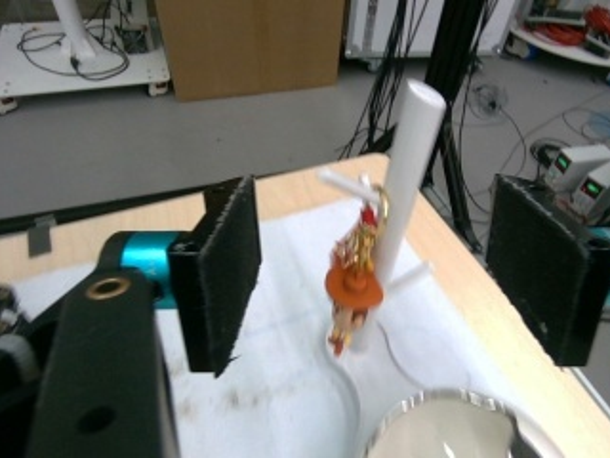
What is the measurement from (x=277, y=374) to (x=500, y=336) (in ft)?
0.742

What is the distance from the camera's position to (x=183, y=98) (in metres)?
1.840

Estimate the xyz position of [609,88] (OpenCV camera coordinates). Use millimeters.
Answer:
(1717, -794, 2184)

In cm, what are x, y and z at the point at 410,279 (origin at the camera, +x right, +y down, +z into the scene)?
(8.0, 3.8, 30.8)

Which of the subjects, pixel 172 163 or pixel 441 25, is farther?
pixel 172 163

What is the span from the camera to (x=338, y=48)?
1885mm

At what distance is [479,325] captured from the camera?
0.412 m

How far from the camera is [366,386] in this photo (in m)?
0.339

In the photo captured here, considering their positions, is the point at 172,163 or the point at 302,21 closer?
the point at 172,163

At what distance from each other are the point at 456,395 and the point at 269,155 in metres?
1.444

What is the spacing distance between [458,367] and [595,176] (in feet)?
4.512

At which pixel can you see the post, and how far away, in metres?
[405,191], 0.220 metres

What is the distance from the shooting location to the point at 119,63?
1849 millimetres

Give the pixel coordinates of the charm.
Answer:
(353,287)

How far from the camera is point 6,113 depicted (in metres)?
1.714

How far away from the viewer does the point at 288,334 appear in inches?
15.13

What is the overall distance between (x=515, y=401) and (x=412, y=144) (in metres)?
0.274

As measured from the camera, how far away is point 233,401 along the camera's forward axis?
0.343m

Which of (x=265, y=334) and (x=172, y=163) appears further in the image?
(x=172, y=163)
